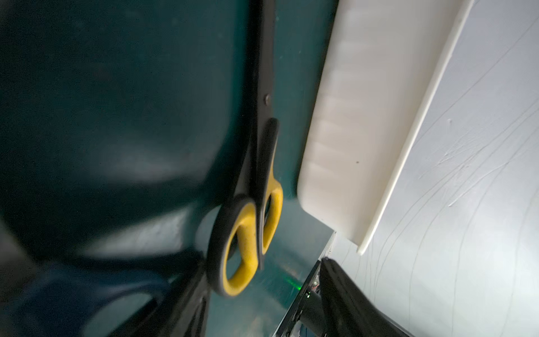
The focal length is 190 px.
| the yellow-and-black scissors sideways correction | left: 7 mm |
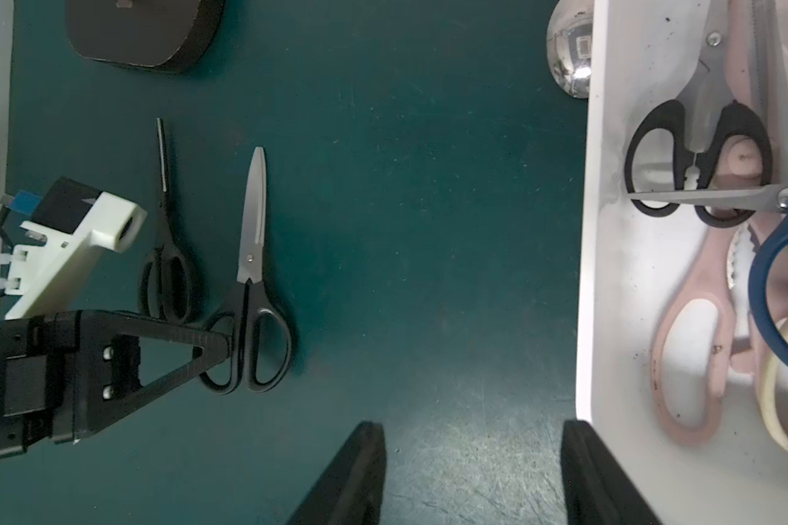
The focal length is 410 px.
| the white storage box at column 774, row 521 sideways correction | right: 120 mm |
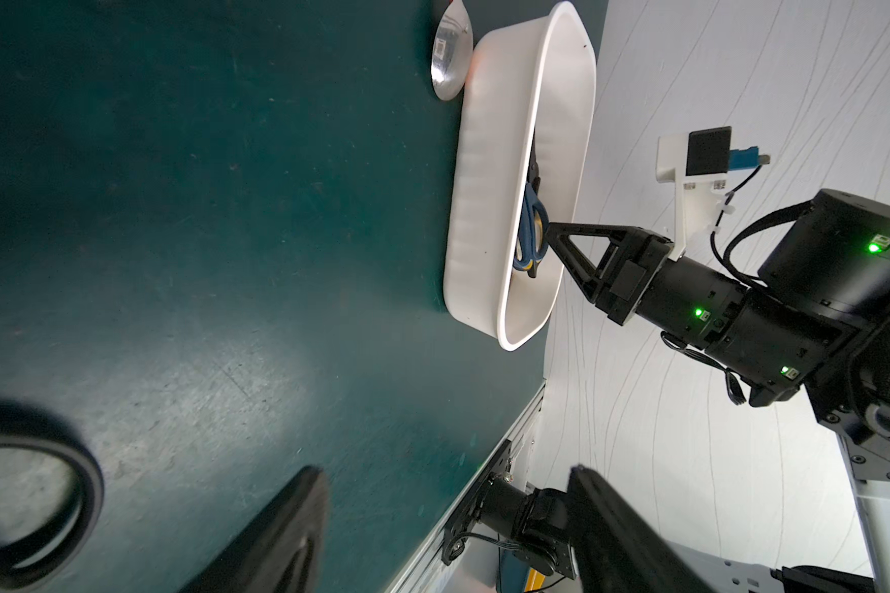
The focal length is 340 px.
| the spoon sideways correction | right: 4 mm |
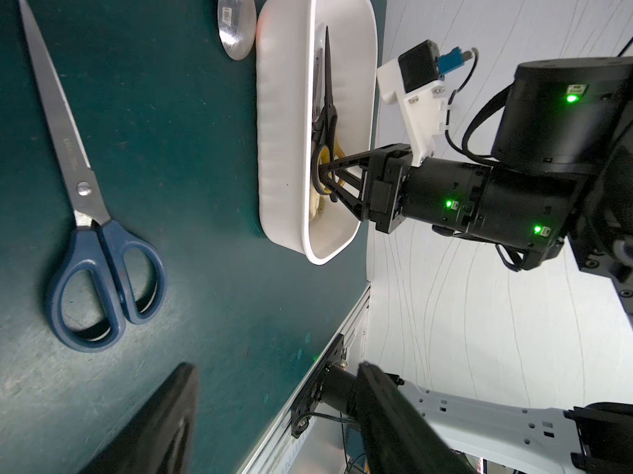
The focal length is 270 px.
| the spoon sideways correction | left: 30 mm |
